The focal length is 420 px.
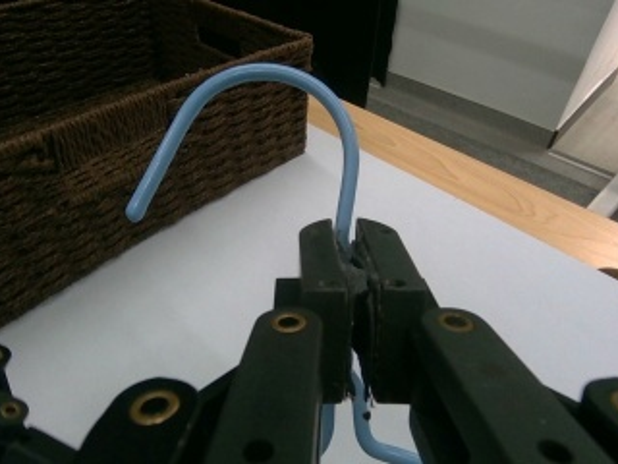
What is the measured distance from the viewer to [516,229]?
0.359 metres

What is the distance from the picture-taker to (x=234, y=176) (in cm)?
38.2

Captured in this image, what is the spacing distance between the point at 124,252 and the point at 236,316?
0.373 feet

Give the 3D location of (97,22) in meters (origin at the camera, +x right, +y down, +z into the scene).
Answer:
(-0.236, -0.234, 0.464)

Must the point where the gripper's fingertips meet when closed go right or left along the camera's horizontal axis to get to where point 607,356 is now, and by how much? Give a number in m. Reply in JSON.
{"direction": "right", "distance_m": 0.188}

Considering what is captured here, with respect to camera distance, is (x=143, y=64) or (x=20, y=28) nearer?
(x=20, y=28)

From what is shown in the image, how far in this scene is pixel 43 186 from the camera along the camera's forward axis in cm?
25.7

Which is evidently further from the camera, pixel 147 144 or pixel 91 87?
pixel 91 87

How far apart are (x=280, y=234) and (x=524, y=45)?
1.474m

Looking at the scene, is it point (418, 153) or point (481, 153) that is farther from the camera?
point (481, 153)

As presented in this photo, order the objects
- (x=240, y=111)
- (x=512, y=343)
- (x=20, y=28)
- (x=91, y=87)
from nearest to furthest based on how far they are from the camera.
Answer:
1. (x=512, y=343)
2. (x=240, y=111)
3. (x=20, y=28)
4. (x=91, y=87)

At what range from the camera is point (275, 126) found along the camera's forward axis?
386mm

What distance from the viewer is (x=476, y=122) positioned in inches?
66.72

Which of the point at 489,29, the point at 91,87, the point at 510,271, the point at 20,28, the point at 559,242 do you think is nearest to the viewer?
the point at 510,271

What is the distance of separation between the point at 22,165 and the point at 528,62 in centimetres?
162.8

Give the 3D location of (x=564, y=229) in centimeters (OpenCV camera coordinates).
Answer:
(23.9, -0.3, 39.0)

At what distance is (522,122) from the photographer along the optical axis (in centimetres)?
156.6

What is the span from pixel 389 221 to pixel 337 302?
29.6 cm

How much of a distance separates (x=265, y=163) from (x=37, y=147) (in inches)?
7.82

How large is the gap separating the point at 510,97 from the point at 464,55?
0.775 ft

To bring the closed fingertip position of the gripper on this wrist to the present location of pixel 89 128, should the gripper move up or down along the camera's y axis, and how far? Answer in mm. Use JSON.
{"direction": "up", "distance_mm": 71}

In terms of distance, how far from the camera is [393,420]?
0.805ft

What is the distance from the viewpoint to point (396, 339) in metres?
0.076

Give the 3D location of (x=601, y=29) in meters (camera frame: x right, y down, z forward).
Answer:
(0.903, -0.623, 1.285)

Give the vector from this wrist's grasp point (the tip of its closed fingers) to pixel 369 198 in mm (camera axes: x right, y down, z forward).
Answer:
(47, -38, 275)

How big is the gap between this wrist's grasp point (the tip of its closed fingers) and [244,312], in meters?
0.201

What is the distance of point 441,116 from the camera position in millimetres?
1730
